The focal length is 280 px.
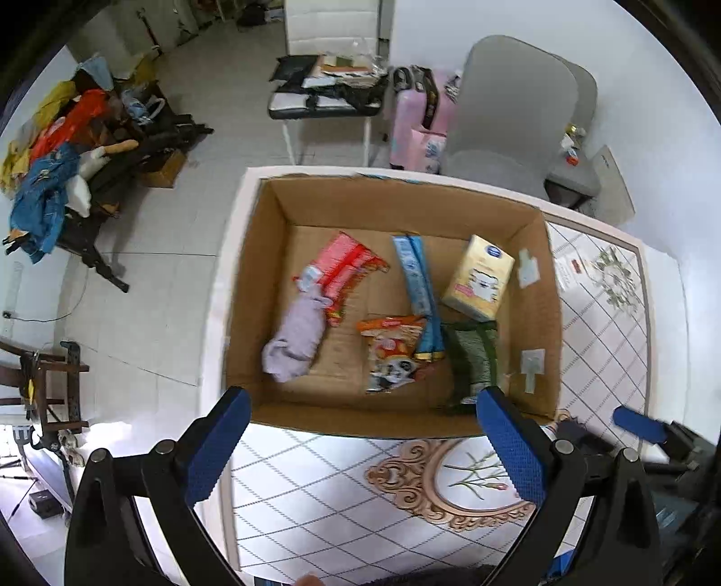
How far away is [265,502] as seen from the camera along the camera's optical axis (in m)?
0.300

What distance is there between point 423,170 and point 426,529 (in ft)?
3.700

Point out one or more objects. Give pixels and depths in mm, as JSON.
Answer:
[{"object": "cardboard box", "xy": [253, 289], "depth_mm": 284}]

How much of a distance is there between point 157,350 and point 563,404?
147.7 cm

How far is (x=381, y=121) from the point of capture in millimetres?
1299

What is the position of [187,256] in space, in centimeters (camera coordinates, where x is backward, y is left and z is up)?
(-113.8, 84.8, 24.3)

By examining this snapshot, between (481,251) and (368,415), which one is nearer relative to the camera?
(368,415)

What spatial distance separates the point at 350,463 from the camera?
1.042ft

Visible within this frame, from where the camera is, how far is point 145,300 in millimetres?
1088

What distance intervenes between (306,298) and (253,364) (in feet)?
0.314

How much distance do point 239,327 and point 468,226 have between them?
12.09 inches

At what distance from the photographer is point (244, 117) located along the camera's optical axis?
1.341 m

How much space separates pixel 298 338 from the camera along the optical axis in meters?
0.298

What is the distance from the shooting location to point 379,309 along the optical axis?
1.157 ft

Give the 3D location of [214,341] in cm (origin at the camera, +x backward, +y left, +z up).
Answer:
(-34.7, 20.6, -4.9)

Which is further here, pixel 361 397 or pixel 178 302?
pixel 178 302

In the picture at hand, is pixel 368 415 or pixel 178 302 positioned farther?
pixel 178 302

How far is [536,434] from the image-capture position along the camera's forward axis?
70mm
